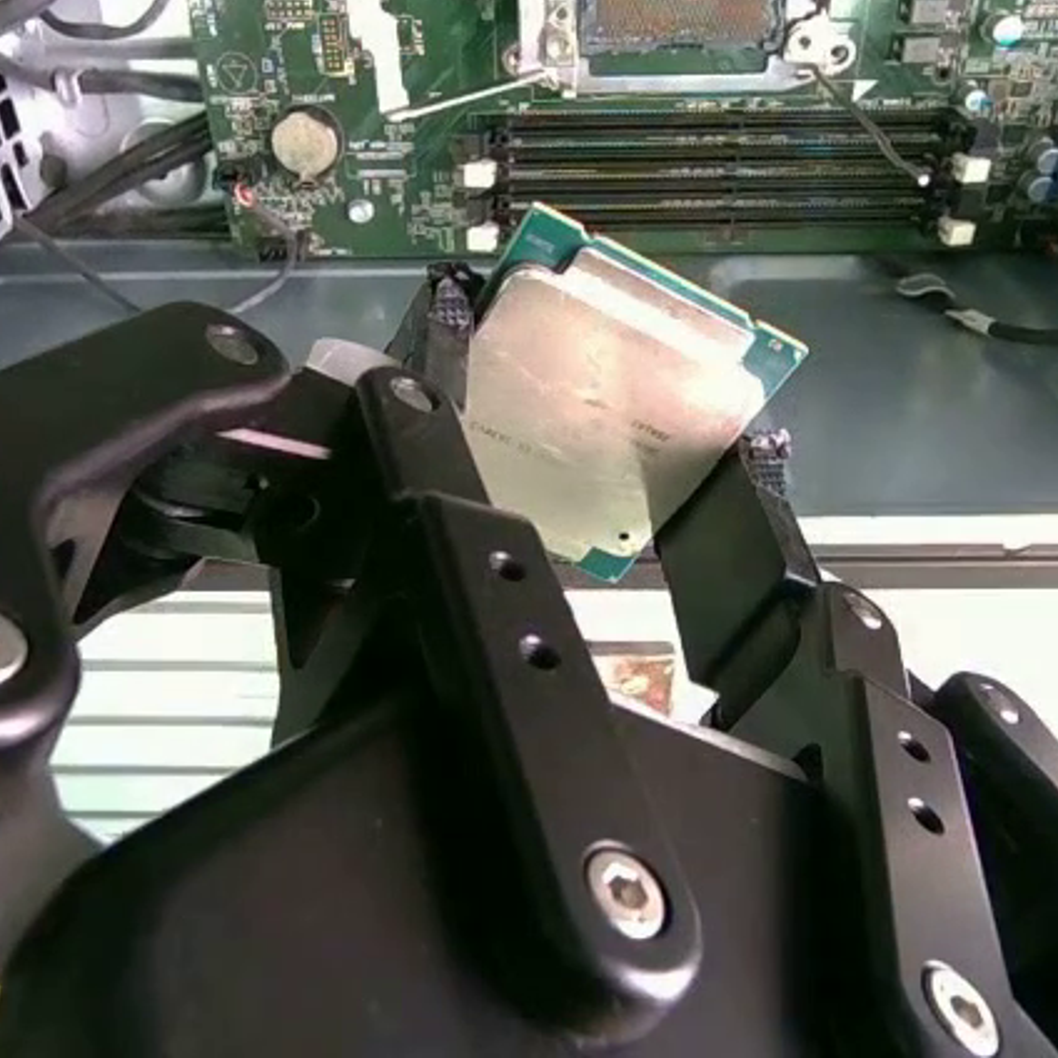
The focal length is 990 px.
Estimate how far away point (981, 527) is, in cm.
20.0
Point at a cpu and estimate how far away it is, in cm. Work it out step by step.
Pixel: (627, 417)
Edge pixels: (470, 338), (713, 466)
Apparent span = √((713 - 470)² + (466 - 338)²) = 275 px
True span ≈ 4.3 cm
Distance = focal length · true span / apparent span = 990 · 4.3 / 275 = 15.5 cm
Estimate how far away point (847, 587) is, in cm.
12.9
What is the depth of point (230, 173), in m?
0.302
